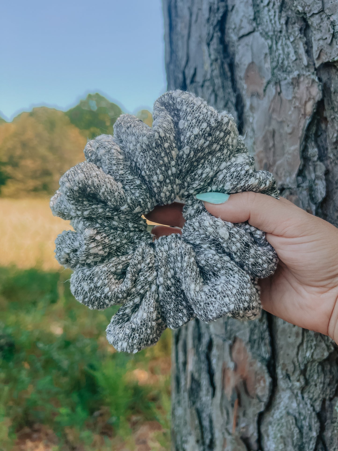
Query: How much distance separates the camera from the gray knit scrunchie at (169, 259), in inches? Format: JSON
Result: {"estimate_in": 7.8}
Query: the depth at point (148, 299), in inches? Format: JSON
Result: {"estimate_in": 7.8}
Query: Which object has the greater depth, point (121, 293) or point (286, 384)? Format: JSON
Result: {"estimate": "point (286, 384)"}
